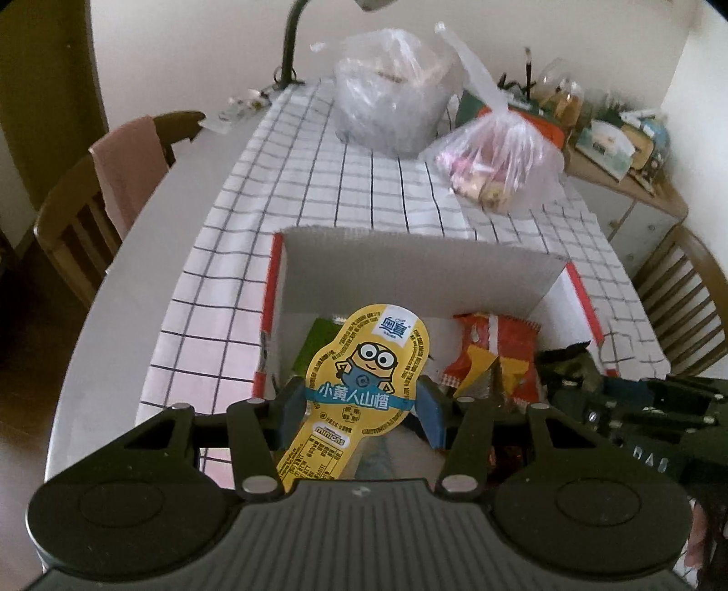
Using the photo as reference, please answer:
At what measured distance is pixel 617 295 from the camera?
1.430ft

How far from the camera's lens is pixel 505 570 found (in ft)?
0.117

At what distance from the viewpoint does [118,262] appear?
0.351 metres

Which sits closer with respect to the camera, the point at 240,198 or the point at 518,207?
the point at 240,198

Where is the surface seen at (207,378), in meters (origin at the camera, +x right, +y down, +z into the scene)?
(-0.140, 0.069, 0.287)

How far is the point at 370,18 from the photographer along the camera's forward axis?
62.7 centimetres

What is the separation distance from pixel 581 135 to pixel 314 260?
0.868 metres

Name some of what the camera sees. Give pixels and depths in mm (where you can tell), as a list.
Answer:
- table (149, 255): 364 mm
- desk lamp (290, 46): 573 mm
- cluttered shelf (624, 141): 619 mm
- orange packet (495, 355)
- green packet (314, 350)
- white cardboard box (409, 268): 301 mm

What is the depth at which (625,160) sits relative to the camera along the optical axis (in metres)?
0.645

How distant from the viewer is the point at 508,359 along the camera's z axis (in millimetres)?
277

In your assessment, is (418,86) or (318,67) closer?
(418,86)

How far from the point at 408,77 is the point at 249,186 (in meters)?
0.313

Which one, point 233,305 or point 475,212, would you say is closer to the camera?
point 233,305

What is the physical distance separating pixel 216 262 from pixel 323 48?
1.254 feet

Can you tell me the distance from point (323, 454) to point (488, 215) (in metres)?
0.462

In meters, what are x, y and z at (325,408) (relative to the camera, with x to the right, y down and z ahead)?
(-0.015, 0.047, 0.146)

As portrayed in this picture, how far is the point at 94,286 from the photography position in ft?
1.791

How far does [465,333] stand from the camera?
1.086ft
